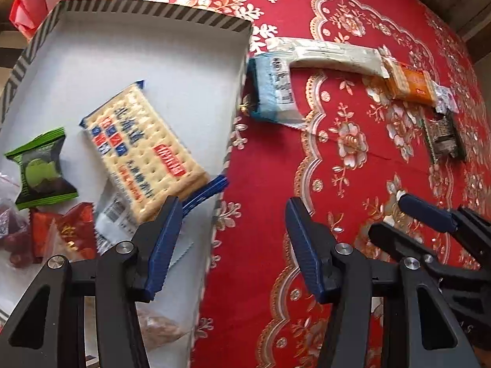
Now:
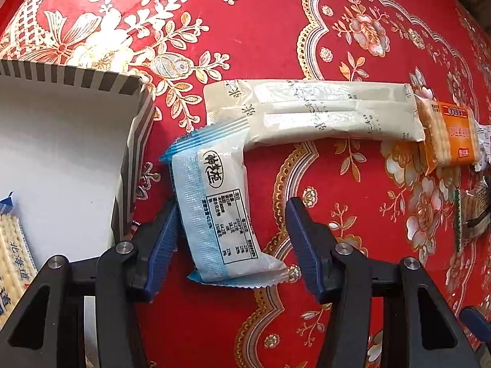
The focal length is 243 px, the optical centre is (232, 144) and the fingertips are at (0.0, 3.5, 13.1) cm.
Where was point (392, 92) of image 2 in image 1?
[365, 51]
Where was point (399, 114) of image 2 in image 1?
[370, 61]
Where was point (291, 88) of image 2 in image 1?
[311, 42]
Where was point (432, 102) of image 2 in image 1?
[393, 60]
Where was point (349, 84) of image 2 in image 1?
[340, 44]
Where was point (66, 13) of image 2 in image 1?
out of view
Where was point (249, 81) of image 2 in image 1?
[289, 38]
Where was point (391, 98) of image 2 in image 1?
[365, 53]
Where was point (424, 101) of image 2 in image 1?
[387, 59]
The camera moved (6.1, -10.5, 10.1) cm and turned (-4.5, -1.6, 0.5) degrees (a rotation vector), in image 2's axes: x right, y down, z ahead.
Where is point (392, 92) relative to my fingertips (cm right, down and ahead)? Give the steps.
Match in image 1: (365, 51)
Lens distortion: too large to triangulate
Depth by eye ≈ 14.5 cm
Right of the camera ≈ 11.6 cm
Down from the camera ≈ -3.8 cm
From the fingertips = (right, down, depth) − fingertips = (11.6, -3.8, 14.5) − (0.0, 3.5, 13.1) = (11.6, -7.3, 1.4) cm
Would closing now pinch that exact spot? no
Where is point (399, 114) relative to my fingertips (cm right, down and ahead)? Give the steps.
Match in image 1: (370, 61)
Lens distortion: too large to triangulate
Depth by eye ≈ 14.1 cm
Right of the camera ≈ 11.8 cm
Down from the camera ≈ -2.1 cm
From the fingertips = (right, down, depth) − fingertips = (11.8, -2.1, 14.1) − (0.0, 3.5, 13.1) = (11.8, -5.6, 1.0) cm
Would closing now pinch that exact spot? no
